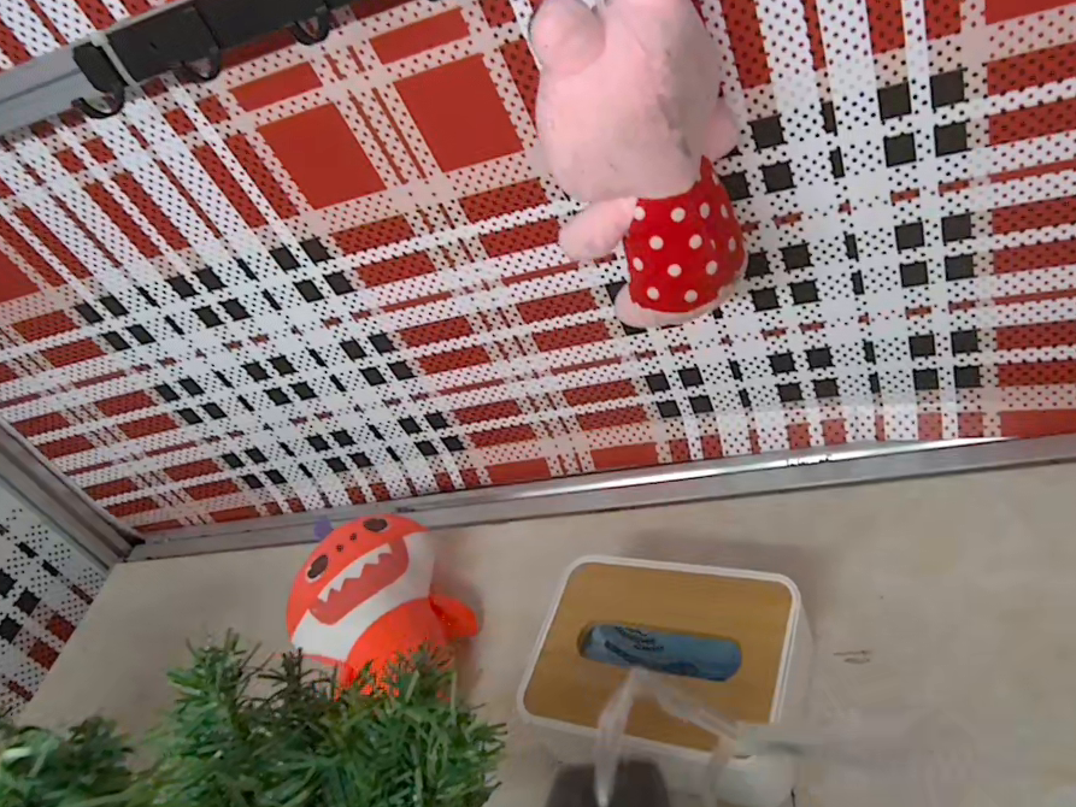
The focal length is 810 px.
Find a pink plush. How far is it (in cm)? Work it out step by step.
Position in the image: (635, 125)
Endpoints: (603, 5), (675, 322)
Apparent size = √((675 - 603)² + (322 - 5)²) = 325 px
Actual size ≈ 17.4 cm
Distance from the camera = focal length × actual size / apparent size = 810 × 17.4 / 325 = 43.4 cm
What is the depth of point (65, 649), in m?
0.855
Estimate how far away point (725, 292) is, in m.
0.502
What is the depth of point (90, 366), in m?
0.786
